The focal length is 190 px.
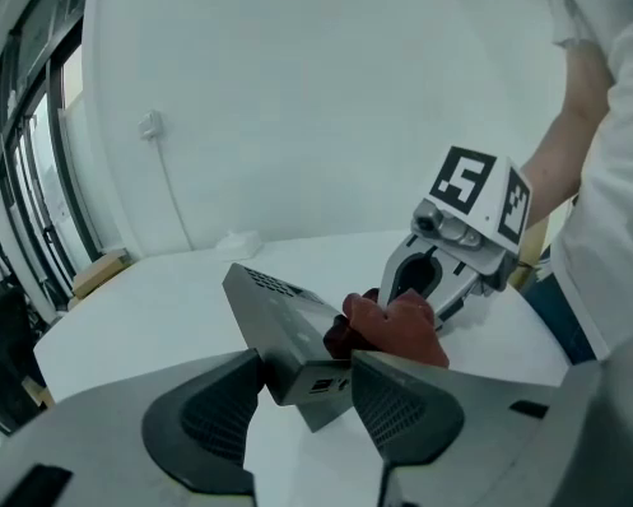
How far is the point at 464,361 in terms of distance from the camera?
0.572 ft

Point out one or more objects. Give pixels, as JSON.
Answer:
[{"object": "cloth", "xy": [396, 326]}]

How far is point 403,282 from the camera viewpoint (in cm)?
20.3

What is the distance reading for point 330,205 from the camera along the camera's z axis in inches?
23.45

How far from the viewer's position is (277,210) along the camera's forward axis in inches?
24.19

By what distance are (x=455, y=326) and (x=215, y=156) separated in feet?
2.419

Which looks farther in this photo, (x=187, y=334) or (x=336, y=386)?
(x=187, y=334)

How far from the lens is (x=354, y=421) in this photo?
0.137m

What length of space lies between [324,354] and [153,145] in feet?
2.847

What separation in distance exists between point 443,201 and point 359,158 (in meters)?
0.444

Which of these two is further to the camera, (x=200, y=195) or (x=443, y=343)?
(x=200, y=195)

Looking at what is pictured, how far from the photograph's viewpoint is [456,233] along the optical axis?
148 millimetres

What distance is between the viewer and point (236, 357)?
7.5 centimetres

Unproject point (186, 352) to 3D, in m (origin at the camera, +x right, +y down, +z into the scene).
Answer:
(-0.191, 0.146, 0.229)

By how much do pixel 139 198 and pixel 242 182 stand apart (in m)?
0.488

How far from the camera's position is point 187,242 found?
684 mm

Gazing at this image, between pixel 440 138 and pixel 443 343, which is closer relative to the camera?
pixel 443 343

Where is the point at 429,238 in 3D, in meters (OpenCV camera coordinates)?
(0.116, -0.016, 0.183)
